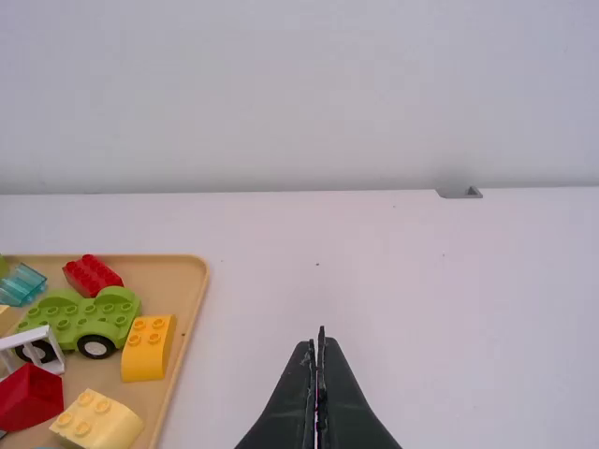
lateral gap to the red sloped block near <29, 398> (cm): 18.8 left
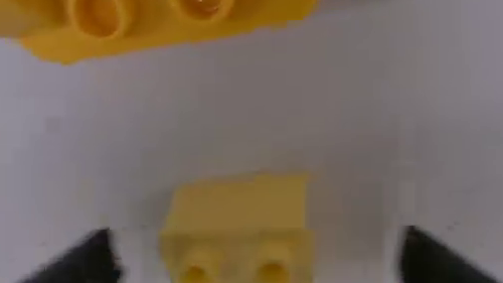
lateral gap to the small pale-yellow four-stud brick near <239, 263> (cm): 0.4 left
